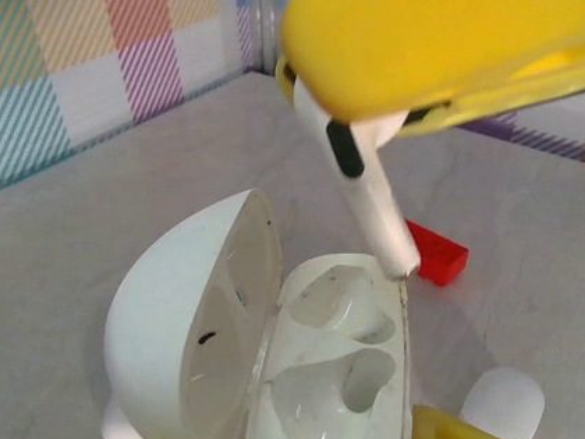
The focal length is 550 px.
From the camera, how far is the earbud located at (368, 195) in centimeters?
7.0
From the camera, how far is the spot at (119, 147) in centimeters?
61.9
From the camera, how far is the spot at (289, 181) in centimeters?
55.2
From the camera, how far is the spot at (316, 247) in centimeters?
46.4
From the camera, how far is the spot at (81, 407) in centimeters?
34.0
